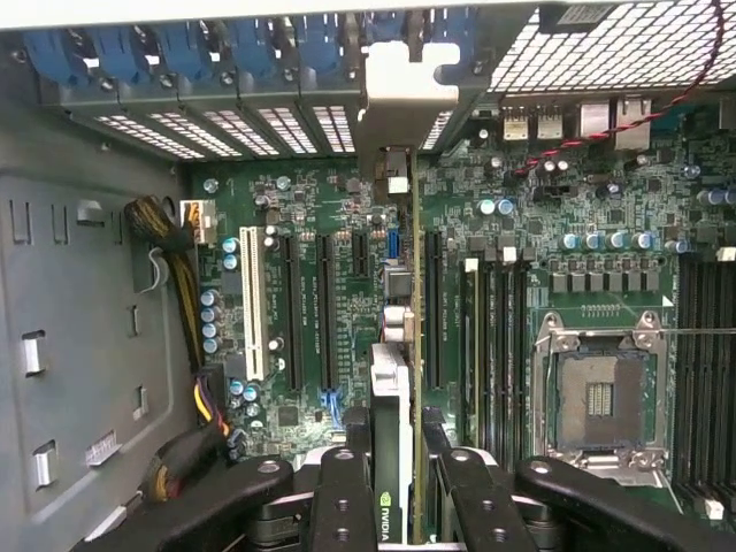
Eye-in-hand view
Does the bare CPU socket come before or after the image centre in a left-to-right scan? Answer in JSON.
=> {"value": "after"}
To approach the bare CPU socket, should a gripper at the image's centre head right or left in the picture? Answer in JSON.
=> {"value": "right"}
